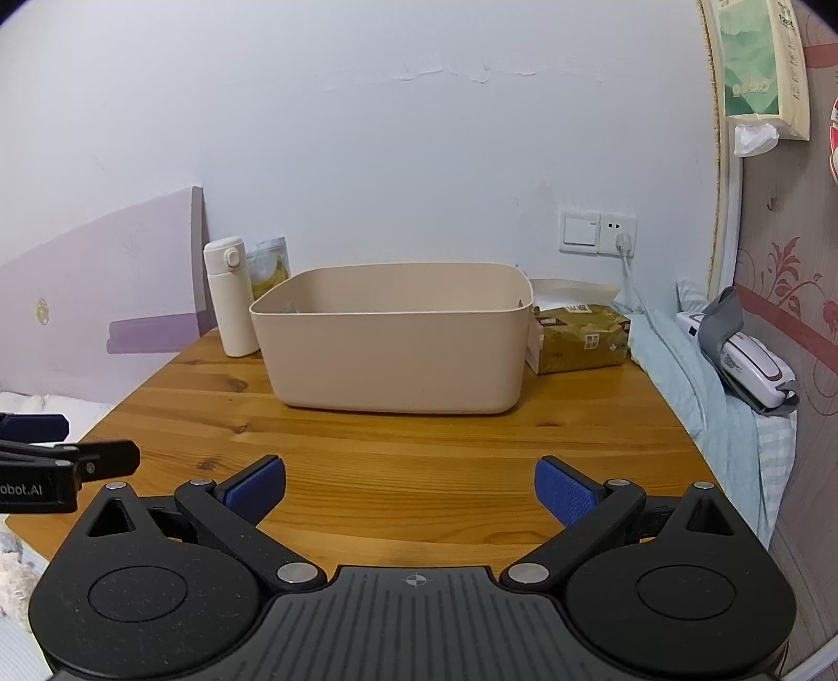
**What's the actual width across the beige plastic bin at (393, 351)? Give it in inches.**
10.4in wide.

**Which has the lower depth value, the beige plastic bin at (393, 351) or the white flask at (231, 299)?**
That would be the beige plastic bin.

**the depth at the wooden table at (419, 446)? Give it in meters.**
I'd say 0.362m.

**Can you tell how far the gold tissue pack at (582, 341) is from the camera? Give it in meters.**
Somewhere near 0.444m.

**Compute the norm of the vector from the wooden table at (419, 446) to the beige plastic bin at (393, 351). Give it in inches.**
That's roughly 3.6in.

